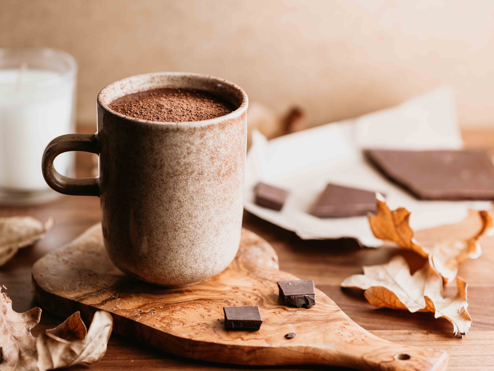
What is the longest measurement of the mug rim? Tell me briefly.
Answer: I'd put the mug rim at 7.9cm.
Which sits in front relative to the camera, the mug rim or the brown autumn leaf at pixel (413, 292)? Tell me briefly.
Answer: The mug rim is closest.
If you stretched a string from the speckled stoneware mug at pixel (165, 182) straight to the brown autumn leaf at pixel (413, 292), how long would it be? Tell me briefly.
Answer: My estimate is 16.5cm.
